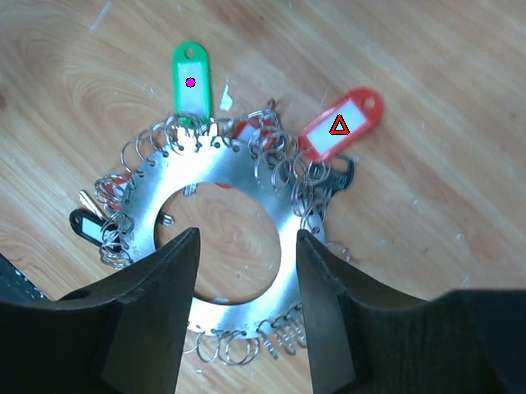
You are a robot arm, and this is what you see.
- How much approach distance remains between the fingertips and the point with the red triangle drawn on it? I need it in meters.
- About 0.057 metres
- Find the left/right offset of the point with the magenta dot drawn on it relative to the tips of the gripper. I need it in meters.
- Left by 0.034 metres
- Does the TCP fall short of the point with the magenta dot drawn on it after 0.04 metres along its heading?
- Yes
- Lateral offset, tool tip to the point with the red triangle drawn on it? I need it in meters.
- Right by 0.048 metres
